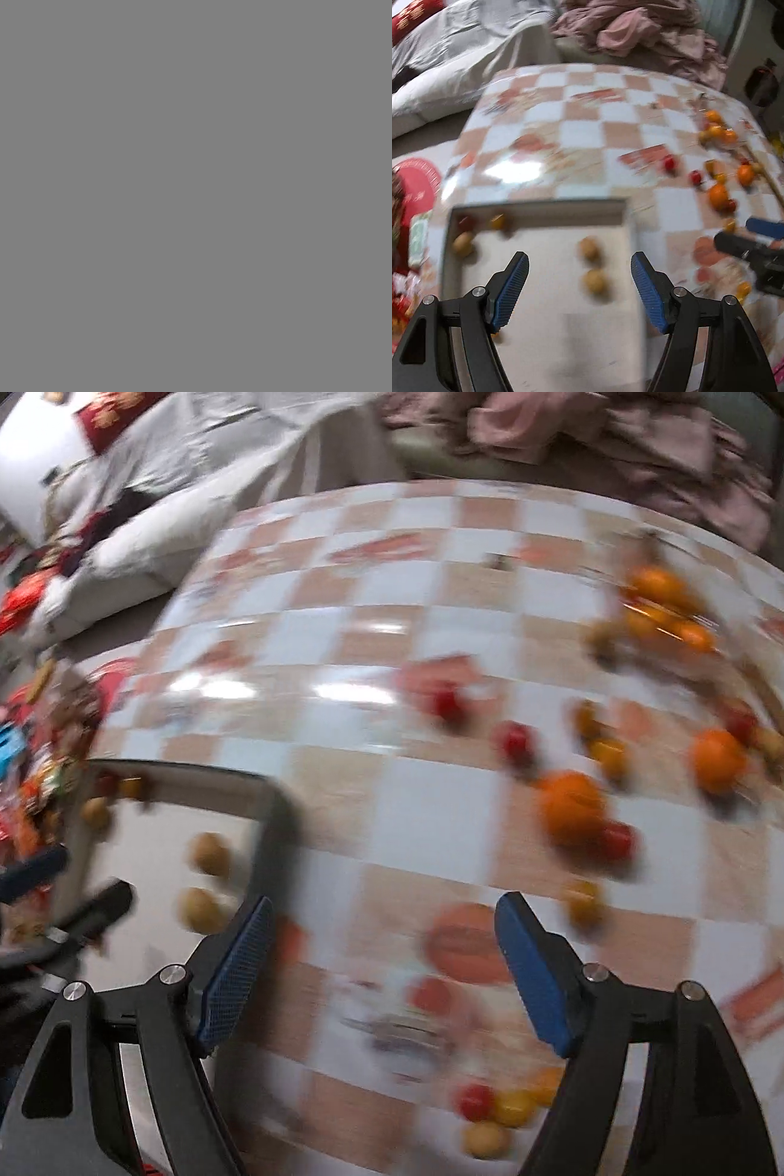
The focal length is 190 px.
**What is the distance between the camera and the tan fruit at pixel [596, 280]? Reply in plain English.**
161 mm, roughly.

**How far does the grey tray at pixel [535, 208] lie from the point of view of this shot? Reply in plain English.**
The depth is 197 mm.

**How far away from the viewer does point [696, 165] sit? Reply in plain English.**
About 267 mm.

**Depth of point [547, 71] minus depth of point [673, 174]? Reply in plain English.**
122 mm behind.

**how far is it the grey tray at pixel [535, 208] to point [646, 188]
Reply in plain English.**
Close to 145 mm.

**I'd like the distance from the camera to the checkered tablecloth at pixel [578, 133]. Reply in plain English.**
The camera is 280 mm from the checkered tablecloth at pixel [578, 133].

